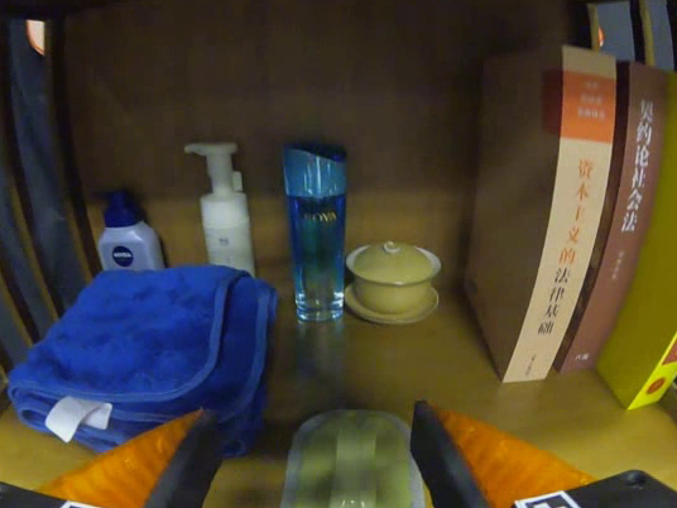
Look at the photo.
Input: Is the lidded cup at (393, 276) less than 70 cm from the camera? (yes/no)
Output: yes
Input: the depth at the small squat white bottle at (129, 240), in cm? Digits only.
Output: 37.1
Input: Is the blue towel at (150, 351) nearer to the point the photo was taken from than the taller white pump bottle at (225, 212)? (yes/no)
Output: yes
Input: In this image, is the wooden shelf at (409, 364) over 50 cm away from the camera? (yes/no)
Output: no
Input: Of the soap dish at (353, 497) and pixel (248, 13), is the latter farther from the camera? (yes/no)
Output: yes
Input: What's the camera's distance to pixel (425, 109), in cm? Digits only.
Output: 37.2
